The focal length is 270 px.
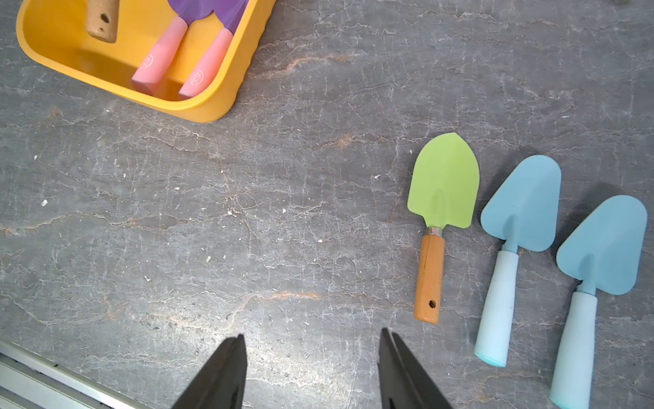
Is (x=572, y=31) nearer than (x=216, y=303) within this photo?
No

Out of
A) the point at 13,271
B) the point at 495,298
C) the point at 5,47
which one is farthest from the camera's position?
the point at 5,47

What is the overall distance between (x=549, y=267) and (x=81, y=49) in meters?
0.610

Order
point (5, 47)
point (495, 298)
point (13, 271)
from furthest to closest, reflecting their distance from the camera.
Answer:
point (5, 47) > point (13, 271) > point (495, 298)

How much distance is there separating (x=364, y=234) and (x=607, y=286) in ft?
0.802

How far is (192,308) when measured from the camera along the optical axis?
29.6 centimetres

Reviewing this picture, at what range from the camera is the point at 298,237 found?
30.8 cm

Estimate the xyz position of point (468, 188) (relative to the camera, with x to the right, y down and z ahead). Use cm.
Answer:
(15.5, -1.6, 31.2)

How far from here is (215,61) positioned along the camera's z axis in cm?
31.0

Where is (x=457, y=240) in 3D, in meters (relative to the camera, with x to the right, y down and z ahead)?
(0.142, 0.037, 0.310)

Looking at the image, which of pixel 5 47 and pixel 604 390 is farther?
pixel 5 47

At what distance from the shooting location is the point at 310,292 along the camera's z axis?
0.984 ft

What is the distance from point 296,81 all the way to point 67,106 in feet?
1.001

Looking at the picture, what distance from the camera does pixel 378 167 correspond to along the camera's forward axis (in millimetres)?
320

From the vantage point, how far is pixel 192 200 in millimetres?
314

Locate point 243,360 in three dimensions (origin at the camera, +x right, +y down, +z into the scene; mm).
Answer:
(-31, 53, 97)

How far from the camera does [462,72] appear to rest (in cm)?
33.7

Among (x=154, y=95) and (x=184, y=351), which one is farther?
(x=154, y=95)

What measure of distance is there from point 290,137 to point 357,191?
3.96 inches

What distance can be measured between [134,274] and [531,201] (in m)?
0.447

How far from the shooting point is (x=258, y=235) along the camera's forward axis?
0.308m

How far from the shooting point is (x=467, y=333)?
29.6 centimetres

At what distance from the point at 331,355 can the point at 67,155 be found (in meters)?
0.397
